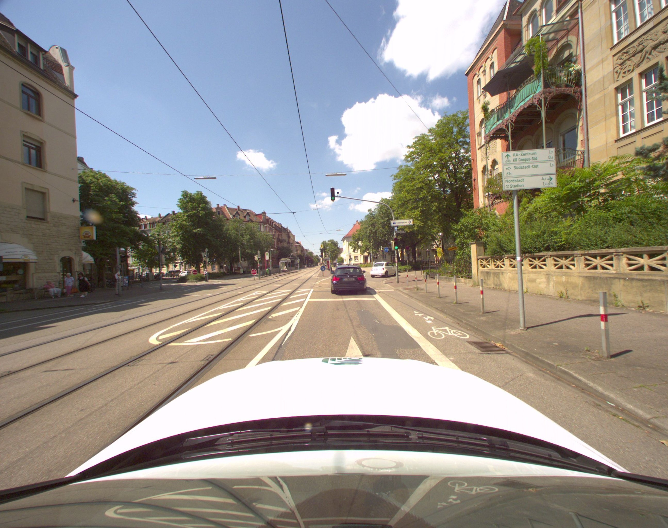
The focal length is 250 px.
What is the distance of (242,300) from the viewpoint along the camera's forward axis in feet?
36.8

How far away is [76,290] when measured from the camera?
56.9 ft

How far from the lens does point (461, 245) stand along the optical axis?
13.5m

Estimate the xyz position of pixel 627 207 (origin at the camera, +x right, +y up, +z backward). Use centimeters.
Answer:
(817, 154, -706)

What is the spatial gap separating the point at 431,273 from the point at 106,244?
109ft

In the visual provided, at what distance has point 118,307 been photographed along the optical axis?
462 inches

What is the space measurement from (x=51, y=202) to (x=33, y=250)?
364cm

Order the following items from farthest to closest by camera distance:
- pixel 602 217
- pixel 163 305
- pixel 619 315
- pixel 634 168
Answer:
pixel 163 305 → pixel 602 217 → pixel 619 315 → pixel 634 168

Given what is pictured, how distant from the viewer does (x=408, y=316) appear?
277 inches

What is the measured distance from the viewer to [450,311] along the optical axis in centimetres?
699

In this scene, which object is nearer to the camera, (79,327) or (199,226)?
(79,327)

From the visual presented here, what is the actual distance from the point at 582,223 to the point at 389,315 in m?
6.84

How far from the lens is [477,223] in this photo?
12387 mm

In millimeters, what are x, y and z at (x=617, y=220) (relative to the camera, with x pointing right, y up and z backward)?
(8053, 1191, -7215)

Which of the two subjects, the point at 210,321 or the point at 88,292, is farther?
the point at 88,292

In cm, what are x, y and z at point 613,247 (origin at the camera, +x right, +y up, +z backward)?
(685, 37, -623)

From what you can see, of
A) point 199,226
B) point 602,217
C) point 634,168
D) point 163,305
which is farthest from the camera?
point 199,226

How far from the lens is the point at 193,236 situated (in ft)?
121

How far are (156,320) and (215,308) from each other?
184 cm

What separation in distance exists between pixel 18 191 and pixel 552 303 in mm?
27937

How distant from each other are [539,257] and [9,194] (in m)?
28.1

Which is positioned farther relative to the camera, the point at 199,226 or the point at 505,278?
the point at 199,226

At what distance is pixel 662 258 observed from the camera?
17.3ft
